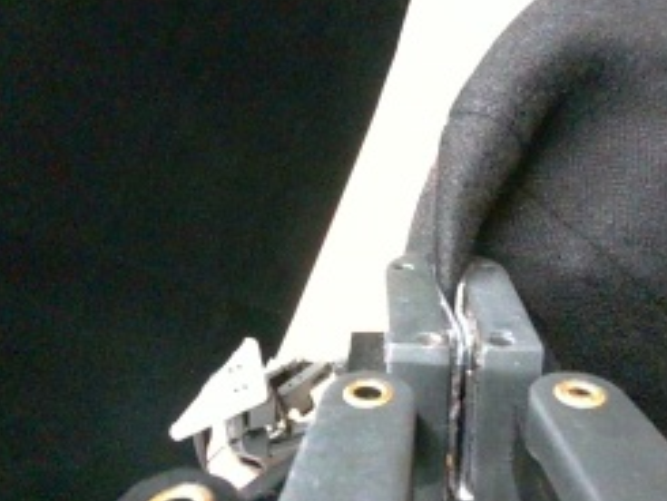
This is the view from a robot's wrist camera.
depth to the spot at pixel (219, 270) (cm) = 141
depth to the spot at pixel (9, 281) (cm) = 116
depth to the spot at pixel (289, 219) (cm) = 148
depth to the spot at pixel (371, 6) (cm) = 145
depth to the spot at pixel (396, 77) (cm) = 70
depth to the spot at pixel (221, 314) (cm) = 145
